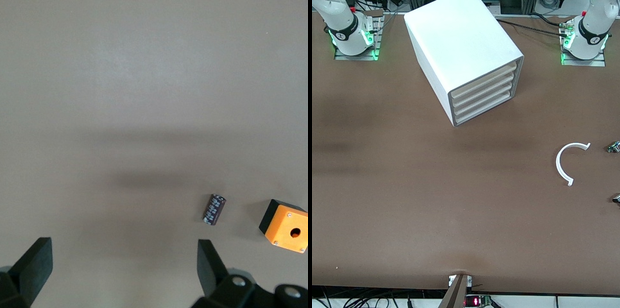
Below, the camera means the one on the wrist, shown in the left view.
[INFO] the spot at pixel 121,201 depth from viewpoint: 55 cm.
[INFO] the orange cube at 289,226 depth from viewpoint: 50 cm.
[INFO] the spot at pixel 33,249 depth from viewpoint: 13 cm.
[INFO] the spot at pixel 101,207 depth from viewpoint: 55 cm.
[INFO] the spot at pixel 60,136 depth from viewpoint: 51 cm.
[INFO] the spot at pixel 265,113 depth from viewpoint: 51 cm.
